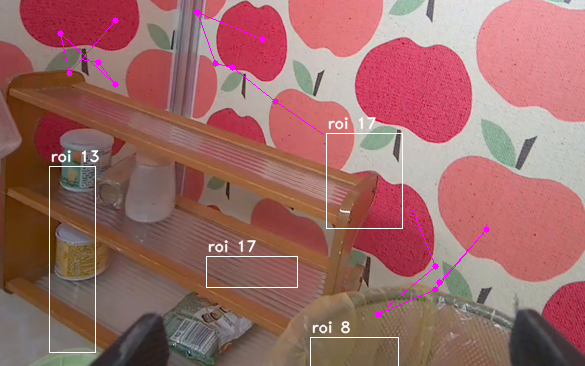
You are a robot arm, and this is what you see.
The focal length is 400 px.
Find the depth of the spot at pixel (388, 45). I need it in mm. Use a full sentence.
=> The z-distance from the camera to the spot at pixel (388, 45) is 585 millimeters.
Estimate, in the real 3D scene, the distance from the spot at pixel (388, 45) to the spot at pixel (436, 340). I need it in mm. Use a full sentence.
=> The distance separating the spot at pixel (388, 45) and the spot at pixel (436, 340) is roughly 403 millimeters.
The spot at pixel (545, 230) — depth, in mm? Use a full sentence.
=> The picture puts the spot at pixel (545, 230) at a depth of 499 millimeters.
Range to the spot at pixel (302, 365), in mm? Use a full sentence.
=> The range from the camera to the spot at pixel (302, 365) is 267 millimeters.
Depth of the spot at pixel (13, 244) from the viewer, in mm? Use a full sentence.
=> The distance from the camera to the spot at pixel (13, 244) is 643 millimeters.
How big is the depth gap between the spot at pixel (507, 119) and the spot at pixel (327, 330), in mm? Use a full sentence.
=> From the camera, the spot at pixel (507, 119) is more distant than the spot at pixel (327, 330) by 201 millimeters.
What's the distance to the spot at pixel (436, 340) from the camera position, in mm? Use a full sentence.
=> The z-distance from the camera to the spot at pixel (436, 340) is 341 millimeters.
